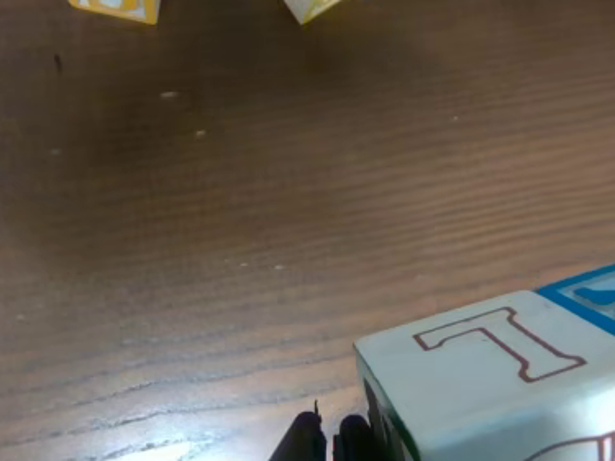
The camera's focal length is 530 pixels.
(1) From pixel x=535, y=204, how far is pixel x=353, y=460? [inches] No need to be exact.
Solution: Straight line: 8in.
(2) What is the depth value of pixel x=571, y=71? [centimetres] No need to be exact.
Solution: That's 24cm.
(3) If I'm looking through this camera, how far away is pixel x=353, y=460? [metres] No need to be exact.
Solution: Roughly 0.07m.
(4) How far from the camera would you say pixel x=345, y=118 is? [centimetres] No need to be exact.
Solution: 21cm or so.
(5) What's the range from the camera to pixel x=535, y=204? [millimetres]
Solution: Close to 232mm.
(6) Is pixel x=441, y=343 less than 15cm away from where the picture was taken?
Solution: yes
